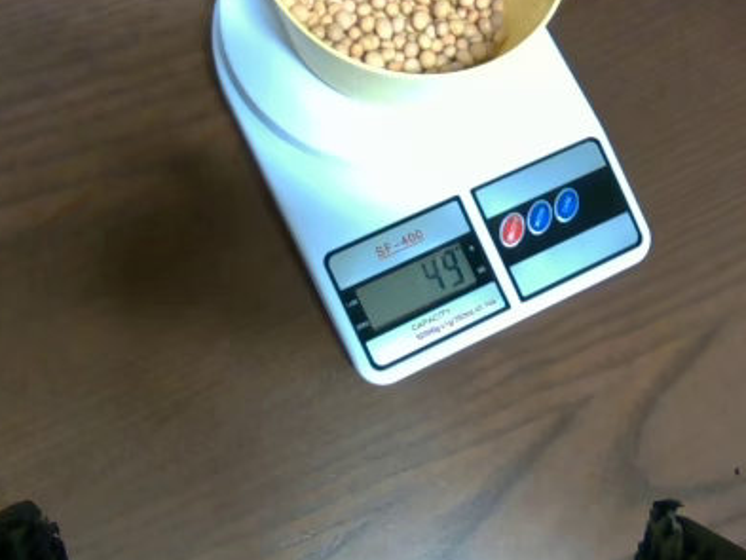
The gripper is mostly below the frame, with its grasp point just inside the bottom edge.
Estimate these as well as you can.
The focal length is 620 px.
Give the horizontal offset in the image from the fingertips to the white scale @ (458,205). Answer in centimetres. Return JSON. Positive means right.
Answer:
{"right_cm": 4.5}
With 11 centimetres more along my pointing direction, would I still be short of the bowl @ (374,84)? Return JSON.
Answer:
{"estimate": true}
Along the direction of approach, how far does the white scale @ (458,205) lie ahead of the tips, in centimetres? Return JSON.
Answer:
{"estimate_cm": 19.9}
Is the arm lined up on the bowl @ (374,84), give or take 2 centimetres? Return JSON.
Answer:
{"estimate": false}
